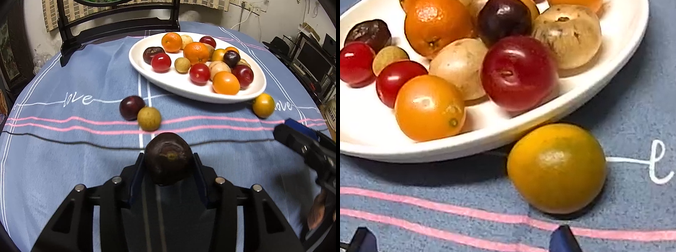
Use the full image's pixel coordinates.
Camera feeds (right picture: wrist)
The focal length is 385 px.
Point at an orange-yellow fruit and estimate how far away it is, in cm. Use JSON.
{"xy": [556, 168], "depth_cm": 14.8}
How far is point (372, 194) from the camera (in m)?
0.203
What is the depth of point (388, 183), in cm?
20.5
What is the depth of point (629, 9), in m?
0.216
